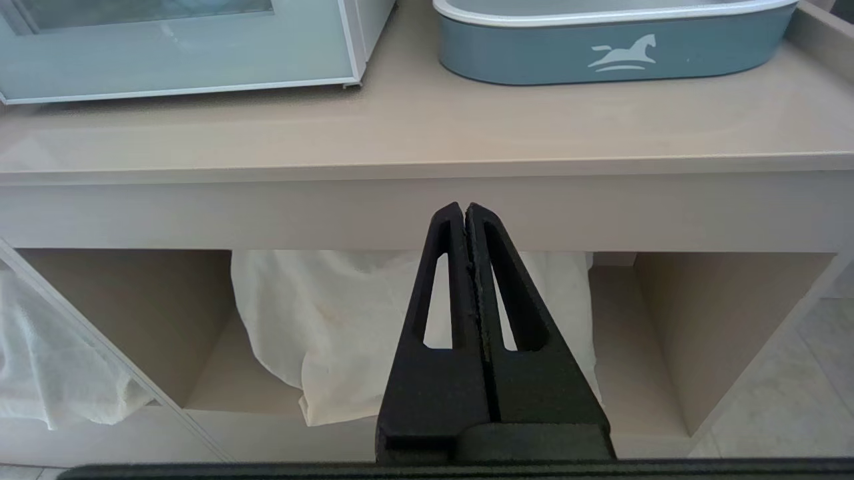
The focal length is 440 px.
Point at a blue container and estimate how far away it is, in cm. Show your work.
Pixel: (517, 42)
Edge pixels: (442, 42), (780, 42)
Size in pixels = 780 - 442 = 338 px
Real size: about 30.2 cm
Depth = focal length * real size / size in pixels = 440 * 30.2 / 338 = 39.3 cm
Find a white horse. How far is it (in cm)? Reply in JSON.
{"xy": [632, 54], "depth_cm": 37.4}
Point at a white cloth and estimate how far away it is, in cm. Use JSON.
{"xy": [321, 299], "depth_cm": 61.8}
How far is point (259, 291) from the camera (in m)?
0.616
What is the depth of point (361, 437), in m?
0.731
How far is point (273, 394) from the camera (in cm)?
73.5
